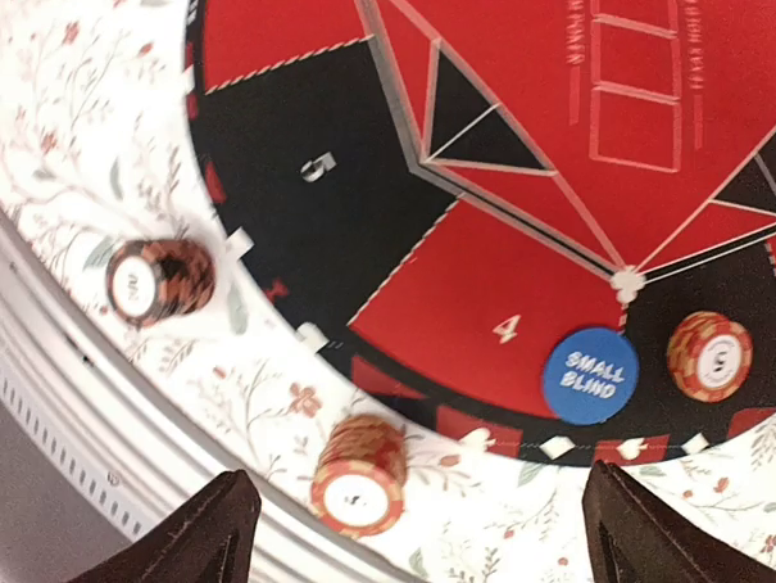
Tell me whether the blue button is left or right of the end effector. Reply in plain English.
My answer: right.

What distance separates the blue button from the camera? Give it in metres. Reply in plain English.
That's 0.19 metres.

